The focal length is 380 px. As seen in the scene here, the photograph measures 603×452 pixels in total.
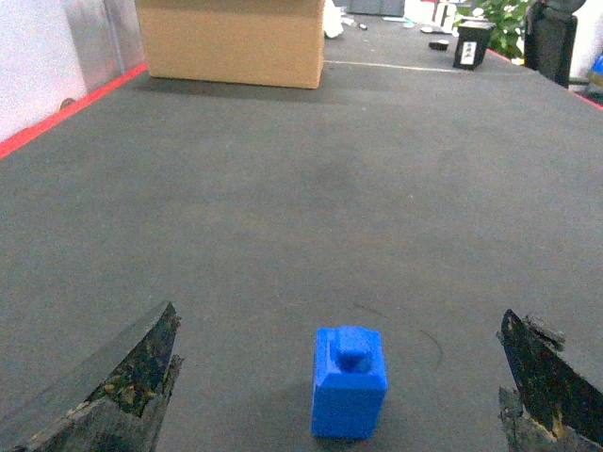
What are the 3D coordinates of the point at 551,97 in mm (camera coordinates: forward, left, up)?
(1088, -698, 400)

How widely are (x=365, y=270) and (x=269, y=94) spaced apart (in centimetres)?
67.4

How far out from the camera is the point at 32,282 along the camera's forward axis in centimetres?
39.1

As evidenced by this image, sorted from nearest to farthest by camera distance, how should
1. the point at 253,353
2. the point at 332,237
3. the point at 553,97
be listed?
the point at 253,353 < the point at 332,237 < the point at 553,97

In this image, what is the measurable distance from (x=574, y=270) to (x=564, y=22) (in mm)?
1662

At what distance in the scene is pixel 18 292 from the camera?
378 mm

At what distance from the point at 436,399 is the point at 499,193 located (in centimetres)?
40.8

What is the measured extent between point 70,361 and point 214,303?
12.8cm

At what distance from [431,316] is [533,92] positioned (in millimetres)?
1060

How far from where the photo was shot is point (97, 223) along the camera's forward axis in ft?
1.566

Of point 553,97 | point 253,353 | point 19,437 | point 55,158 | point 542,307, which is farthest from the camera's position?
point 553,97

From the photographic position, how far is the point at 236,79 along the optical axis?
39.32 inches

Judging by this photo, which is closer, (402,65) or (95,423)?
(95,423)

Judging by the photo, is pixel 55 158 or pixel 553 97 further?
pixel 553 97

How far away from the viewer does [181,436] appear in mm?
275

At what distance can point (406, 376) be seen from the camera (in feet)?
1.058

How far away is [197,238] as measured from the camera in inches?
18.18

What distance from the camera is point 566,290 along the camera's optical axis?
421 mm

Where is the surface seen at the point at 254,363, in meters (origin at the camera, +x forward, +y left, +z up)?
(0.325, 0.046, -0.110)

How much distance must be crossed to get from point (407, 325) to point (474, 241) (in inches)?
7.27

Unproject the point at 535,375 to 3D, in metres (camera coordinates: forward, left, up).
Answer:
(0.086, -0.052, -0.032)

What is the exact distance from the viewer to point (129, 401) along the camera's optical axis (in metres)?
0.077

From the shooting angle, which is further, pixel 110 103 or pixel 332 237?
pixel 110 103
